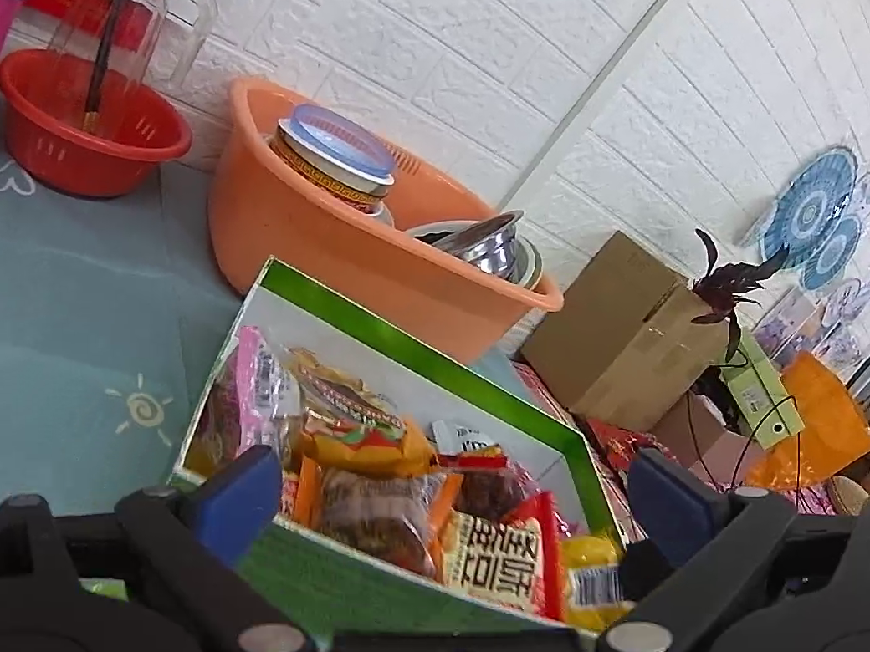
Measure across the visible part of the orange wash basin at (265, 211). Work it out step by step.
Physical size: about 27.7 cm
Opposite edges: (217, 166), (514, 323)
Size in the image = sqrt((514 - 217)^2 + (323 - 166)^2) = 336 px
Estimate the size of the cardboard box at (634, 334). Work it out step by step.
Physical size: about 24.6 cm
Opposite edges: (571, 410), (683, 276)
Size in the image = sqrt((683 - 571)^2 + (410 - 276)^2) = 175 px
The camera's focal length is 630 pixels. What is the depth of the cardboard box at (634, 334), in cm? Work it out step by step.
Depth = focal length * physical size / size in the image = 630 * 24.6 / 175 = 88.6 cm
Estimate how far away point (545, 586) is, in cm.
29.8
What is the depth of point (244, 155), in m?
0.425
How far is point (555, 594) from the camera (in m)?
0.295
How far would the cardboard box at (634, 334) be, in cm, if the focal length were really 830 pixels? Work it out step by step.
Depth = focal length * physical size / size in the image = 830 * 24.6 / 175 = 116.7 cm
